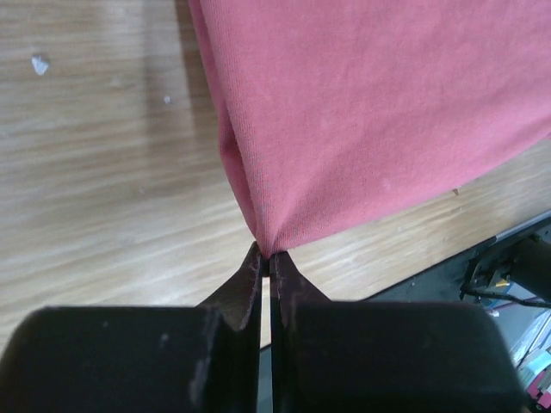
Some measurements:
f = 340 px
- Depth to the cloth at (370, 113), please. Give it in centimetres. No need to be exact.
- 18 centimetres
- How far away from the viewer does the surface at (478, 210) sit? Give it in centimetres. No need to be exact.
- 34 centimetres
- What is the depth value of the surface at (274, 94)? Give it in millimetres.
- 150 millimetres
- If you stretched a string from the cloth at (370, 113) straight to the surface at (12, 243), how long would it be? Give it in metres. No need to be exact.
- 0.18 metres
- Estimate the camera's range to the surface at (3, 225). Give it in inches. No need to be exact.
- 5 inches
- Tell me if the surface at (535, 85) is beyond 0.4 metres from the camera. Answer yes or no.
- no
